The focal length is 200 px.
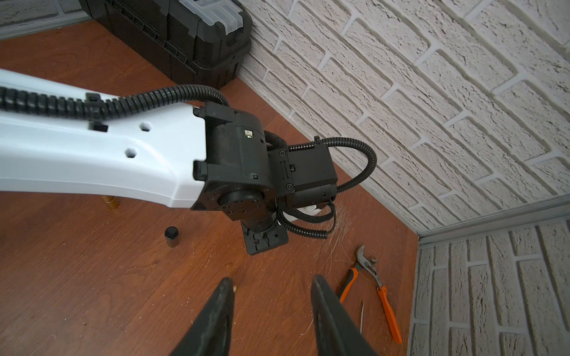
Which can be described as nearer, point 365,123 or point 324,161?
point 324,161

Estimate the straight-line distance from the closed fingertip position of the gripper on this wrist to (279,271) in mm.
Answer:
371

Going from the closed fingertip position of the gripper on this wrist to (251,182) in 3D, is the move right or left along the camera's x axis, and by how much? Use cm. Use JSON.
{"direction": "left", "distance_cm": 1.9}

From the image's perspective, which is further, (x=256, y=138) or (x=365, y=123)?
(x=365, y=123)

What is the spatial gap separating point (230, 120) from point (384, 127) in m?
0.509

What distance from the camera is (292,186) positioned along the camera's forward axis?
18.4 cm

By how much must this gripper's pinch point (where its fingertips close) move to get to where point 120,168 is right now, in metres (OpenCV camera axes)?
(-0.086, -0.054, 0.015)

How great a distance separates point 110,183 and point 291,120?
0.611 m

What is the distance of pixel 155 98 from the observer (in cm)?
12.4

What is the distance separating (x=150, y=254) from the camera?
14.20 inches

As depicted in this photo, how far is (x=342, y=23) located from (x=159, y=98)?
18.94 inches

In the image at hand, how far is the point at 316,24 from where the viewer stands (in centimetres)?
47.8

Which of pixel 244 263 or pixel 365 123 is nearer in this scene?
pixel 244 263

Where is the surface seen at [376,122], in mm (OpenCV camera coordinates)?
(270, -135, 541)

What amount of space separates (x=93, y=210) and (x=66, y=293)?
12.2 cm

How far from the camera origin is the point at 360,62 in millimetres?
478

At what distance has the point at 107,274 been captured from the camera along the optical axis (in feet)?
1.073

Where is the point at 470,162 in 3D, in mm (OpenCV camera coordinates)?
(468, -31, 482)

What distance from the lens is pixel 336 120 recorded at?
1.960ft

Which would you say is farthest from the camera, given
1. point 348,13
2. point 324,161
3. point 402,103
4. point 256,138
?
point 402,103

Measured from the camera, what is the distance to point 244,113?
17.1 cm

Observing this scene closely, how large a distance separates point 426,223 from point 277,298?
545 millimetres

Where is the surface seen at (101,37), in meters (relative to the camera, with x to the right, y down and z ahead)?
(-0.453, -0.334, 0.515)

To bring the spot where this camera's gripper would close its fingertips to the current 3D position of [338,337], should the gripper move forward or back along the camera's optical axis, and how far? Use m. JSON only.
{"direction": "back", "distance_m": 0.034}

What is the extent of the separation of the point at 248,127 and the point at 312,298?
123 mm

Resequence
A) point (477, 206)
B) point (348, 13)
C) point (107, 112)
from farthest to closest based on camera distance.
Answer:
point (477, 206), point (348, 13), point (107, 112)

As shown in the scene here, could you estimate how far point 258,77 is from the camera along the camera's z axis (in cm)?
65.1
